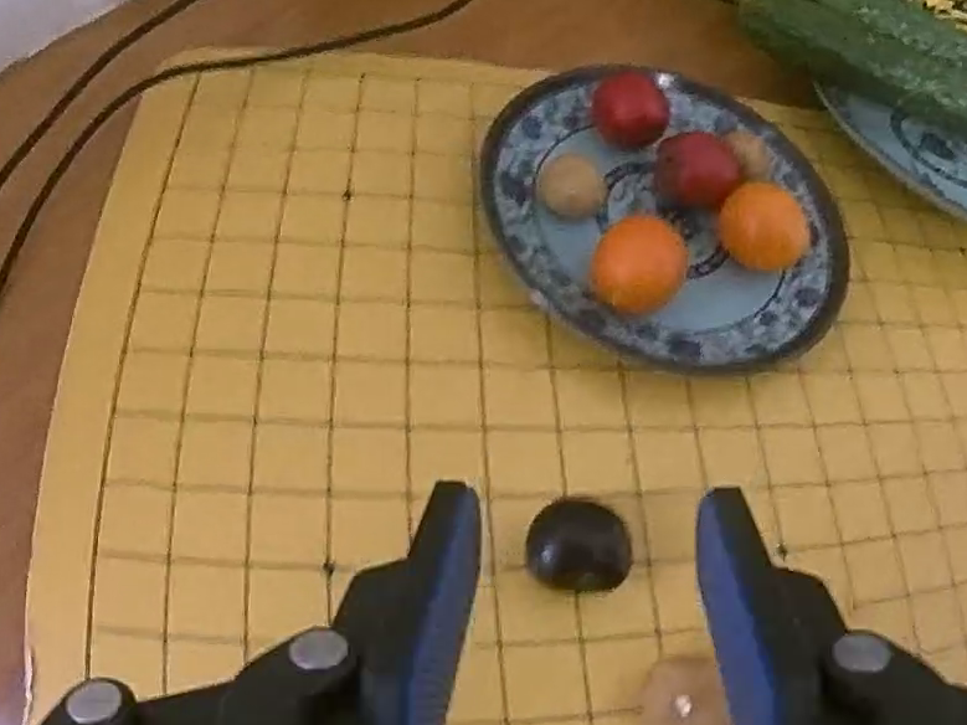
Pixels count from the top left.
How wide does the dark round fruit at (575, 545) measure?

Just about 2.9 cm.

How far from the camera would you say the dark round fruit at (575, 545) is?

Roughly 19.4 cm.

